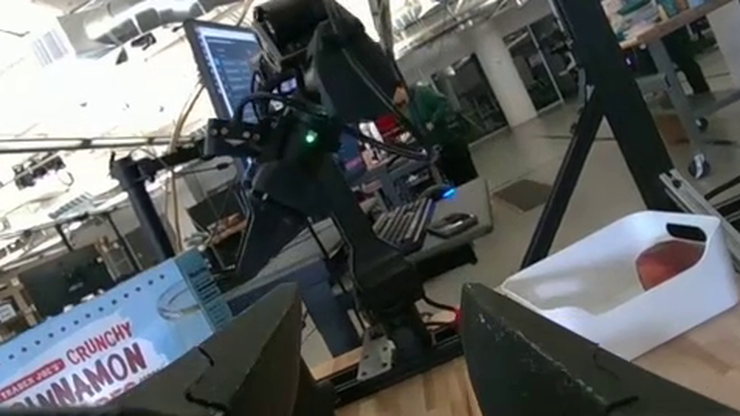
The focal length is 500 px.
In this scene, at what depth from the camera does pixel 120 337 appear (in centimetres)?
40.9

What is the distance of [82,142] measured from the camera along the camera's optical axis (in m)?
4.21

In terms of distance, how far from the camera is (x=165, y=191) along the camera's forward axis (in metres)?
1.21

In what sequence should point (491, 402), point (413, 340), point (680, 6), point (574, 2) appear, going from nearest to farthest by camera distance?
point (491, 402), point (574, 2), point (413, 340), point (680, 6)

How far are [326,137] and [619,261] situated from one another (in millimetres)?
392

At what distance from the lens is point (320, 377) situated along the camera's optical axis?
74.7 cm

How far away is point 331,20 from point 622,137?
40.3cm

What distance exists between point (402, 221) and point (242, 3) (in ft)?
9.74

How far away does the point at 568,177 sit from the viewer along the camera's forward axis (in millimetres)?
622

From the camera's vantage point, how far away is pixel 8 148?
3379 millimetres

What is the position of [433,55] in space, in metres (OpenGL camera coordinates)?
(0.624, 1.524, -5.086)

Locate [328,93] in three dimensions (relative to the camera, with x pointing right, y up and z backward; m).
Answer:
(-0.032, 0.085, -0.377)

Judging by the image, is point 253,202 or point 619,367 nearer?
point 619,367

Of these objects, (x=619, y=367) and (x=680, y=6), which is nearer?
(x=619, y=367)

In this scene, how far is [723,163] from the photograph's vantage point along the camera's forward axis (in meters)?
3.04

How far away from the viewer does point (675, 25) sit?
2.95 meters

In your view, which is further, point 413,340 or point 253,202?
point 413,340

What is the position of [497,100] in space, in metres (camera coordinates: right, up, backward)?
(1.269, 1.084, -5.165)

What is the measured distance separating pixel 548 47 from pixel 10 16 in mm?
4672

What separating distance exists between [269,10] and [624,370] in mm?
437

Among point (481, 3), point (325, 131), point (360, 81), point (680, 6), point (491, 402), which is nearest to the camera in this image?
point (491, 402)

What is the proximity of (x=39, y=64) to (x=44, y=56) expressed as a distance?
0.07 metres

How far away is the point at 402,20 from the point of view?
16.467ft
